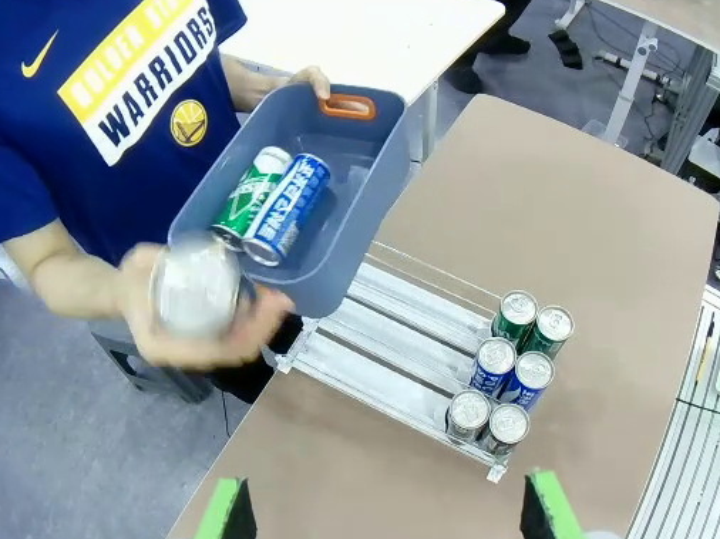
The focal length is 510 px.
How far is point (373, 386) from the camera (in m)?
0.774
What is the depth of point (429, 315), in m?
0.824
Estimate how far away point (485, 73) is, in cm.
243.6
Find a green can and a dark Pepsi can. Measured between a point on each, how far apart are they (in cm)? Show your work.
Green can: pixel (518, 307), depth ≈ 67.3 cm
Dark Pepsi can: pixel (495, 356), depth ≈ 64.5 cm
Difference in the image plane ≈ 7.3 cm
Depth difference = 67.3 − 64.5 = 2.8 cm
Distance = √(difference in the image plane² + depth difference²) = √(7.3² + 2.8²) = 7.8 cm
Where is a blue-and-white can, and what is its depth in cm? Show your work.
Pixel: (283, 214)
Edge pixels: (268, 198), (306, 221)
Size in pixels = √((306 − 268)² + (221 − 198)²) = 44 px
True size ≈ 5.2 cm
Depth = focal length × true size / size in pixels = 510 × 5.2 / 44 = 60.3 cm
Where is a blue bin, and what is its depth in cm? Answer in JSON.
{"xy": [363, 147], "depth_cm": 64.8}
